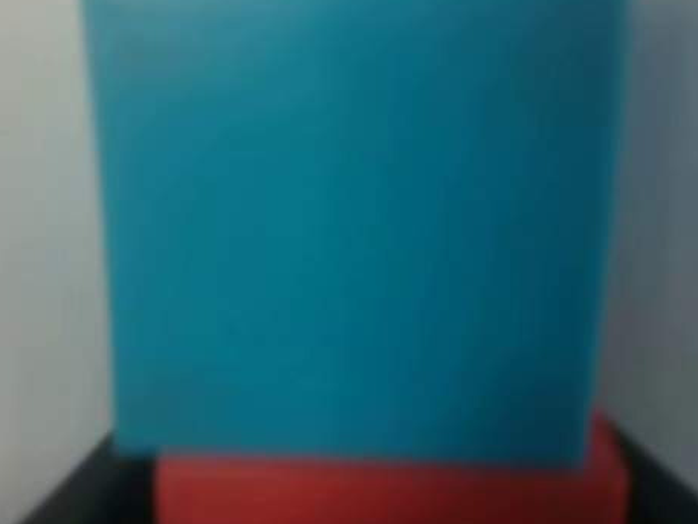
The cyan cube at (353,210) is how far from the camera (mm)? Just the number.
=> 84
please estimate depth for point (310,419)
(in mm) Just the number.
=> 92
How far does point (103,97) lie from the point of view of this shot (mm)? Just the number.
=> 81
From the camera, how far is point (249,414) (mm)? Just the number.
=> 92
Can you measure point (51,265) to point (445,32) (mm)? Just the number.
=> 66
